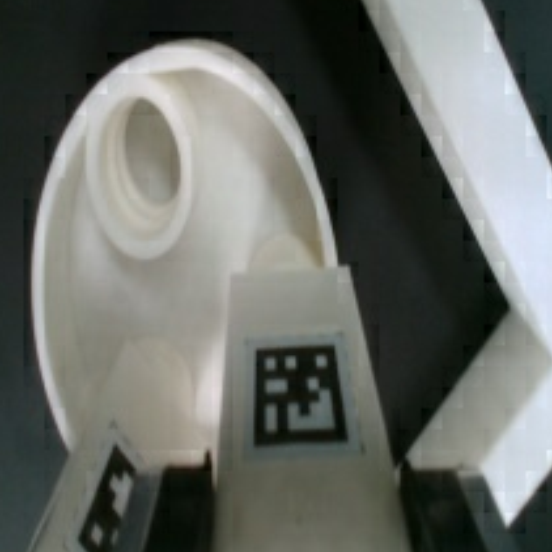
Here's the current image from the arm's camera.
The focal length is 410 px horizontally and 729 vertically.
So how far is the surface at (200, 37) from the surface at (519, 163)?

110 millimeters

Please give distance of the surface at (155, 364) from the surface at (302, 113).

74 millimeters

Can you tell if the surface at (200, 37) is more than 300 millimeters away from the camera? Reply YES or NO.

NO

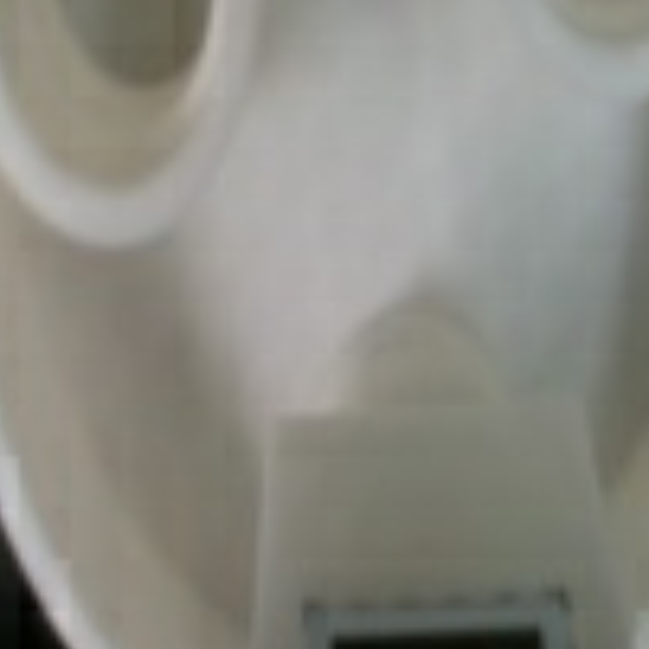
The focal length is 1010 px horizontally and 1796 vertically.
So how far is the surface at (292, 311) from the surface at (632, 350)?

49 millimeters

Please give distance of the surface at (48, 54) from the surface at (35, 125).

9 millimeters

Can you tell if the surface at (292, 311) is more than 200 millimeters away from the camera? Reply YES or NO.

NO

